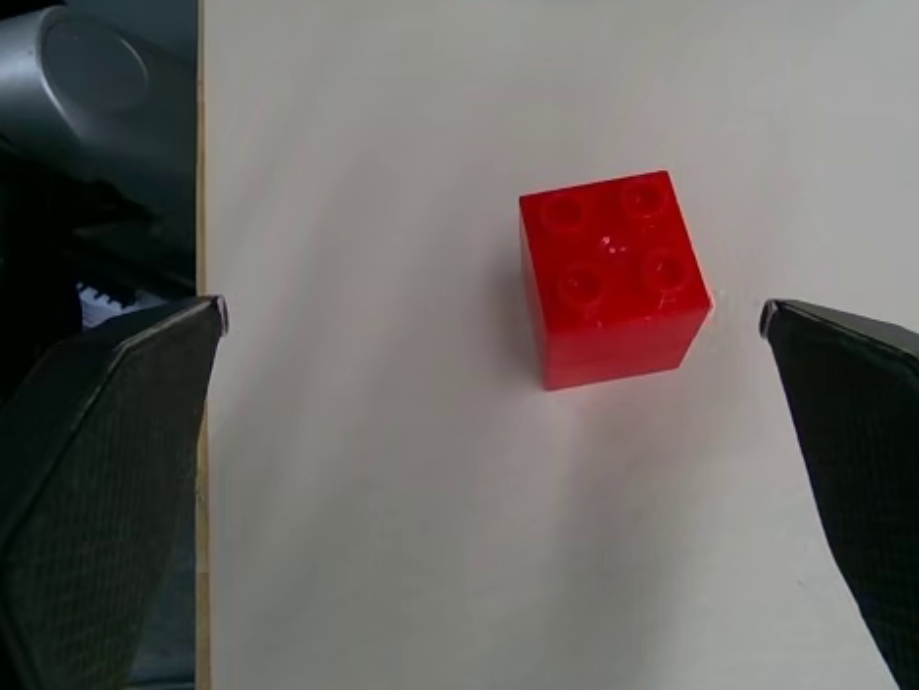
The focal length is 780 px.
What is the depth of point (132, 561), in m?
0.071
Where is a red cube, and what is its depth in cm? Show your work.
Location: (612, 277)
Edge pixels: (530, 293), (700, 265)
Apparent span = sqrt((700 - 530)^2 + (293 - 265)^2) = 172 px
Physical span: about 3.2 cm
Depth = focal length * physical span / apparent span = 780 * 3.2 / 172 = 14.5 cm
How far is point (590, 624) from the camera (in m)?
0.148
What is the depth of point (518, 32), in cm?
21.9
